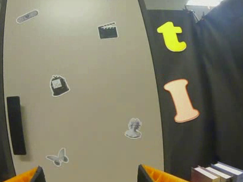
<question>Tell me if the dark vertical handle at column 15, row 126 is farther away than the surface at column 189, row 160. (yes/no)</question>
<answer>No.</answer>
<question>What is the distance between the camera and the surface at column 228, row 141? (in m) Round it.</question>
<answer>1.3</answer>
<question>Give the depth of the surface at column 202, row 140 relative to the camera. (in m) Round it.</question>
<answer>1.4</answer>
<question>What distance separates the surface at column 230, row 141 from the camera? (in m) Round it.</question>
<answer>1.2</answer>
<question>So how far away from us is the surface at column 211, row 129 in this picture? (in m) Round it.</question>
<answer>1.4</answer>
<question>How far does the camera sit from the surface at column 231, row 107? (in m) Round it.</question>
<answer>1.3</answer>
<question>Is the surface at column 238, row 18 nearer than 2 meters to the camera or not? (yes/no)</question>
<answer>Yes.</answer>
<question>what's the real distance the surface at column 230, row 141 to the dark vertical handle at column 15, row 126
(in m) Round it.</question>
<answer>1.4</answer>
